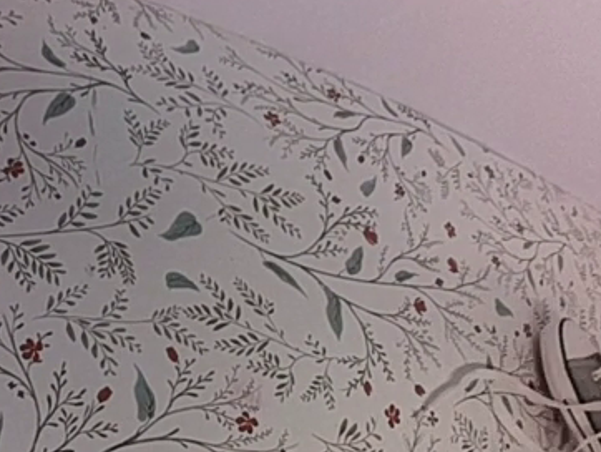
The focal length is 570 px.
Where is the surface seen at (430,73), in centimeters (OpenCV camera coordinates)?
(13.6, -15.5, 56.1)

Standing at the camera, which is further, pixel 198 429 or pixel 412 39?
pixel 412 39

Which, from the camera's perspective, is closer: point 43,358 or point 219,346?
point 43,358

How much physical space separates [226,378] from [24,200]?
0.166 meters

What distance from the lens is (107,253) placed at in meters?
0.329

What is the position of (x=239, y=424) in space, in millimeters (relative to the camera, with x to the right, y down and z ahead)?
(-36, 123, 334)

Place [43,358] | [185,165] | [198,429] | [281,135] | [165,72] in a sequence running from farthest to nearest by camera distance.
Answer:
[281,135]
[165,72]
[185,165]
[198,429]
[43,358]

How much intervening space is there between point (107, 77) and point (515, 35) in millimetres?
387

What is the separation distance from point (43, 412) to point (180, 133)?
0.722 feet

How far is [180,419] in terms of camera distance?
312 mm

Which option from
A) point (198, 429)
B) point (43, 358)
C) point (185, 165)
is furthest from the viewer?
point (185, 165)

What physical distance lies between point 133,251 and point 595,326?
609mm

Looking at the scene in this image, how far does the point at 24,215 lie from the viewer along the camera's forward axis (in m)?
0.307

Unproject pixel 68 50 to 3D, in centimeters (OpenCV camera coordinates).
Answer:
(-16.6, -12.9, 37.4)

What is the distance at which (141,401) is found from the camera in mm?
304

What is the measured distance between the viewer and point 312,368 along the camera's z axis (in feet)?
1.261

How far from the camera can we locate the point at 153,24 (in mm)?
436

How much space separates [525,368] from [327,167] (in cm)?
29.1

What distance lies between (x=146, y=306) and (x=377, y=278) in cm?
20.3

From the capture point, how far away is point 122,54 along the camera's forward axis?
1.321 ft

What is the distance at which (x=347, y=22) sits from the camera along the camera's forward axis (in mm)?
493

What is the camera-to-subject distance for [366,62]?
0.539 meters

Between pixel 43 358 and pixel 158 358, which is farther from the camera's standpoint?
pixel 158 358
